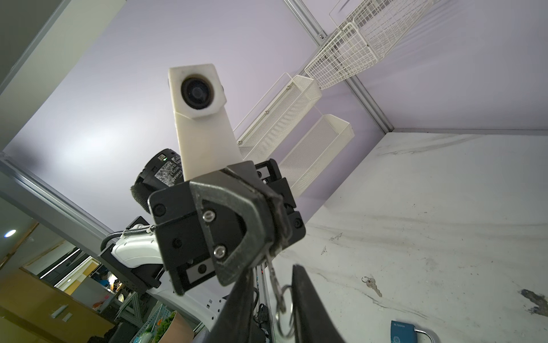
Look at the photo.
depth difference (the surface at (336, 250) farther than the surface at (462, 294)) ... 9.9 inches
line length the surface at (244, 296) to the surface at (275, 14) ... 31.6 inches
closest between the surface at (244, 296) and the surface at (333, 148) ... the surface at (244, 296)
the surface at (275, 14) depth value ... 26.3 inches
